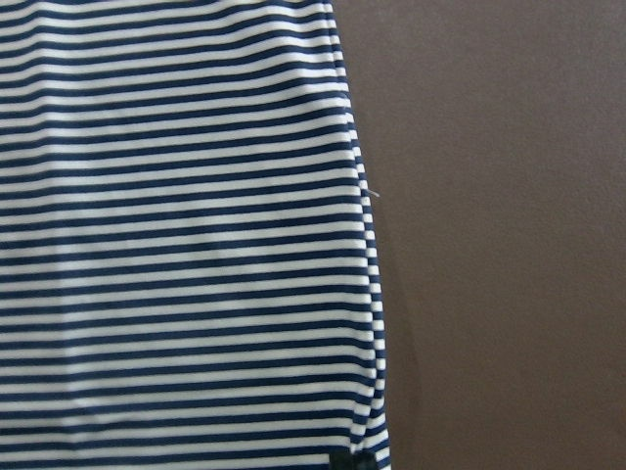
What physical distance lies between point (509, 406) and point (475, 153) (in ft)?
0.30

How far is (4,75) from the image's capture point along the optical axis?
0.18m

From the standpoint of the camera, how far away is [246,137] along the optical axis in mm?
172

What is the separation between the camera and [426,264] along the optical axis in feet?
0.55

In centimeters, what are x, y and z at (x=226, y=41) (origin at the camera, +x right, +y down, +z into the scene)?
(-3.4, -7.5, 17.7)

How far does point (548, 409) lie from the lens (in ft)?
0.53

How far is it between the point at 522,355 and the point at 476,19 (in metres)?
0.13

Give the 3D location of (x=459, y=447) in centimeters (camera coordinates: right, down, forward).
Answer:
(5.2, 7.6, 16.1)

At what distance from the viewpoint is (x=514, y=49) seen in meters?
0.17

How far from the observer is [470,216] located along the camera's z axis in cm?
16.8

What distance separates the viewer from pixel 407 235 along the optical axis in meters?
0.17

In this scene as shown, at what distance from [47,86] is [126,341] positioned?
0.336ft

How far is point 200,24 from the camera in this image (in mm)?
177

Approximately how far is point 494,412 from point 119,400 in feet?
0.44

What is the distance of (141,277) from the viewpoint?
0.550ft

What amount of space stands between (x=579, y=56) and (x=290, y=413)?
0.563ft

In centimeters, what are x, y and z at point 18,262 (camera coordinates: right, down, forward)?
(-11.2, 1.1, 17.1)

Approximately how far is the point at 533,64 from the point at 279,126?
0.328 ft
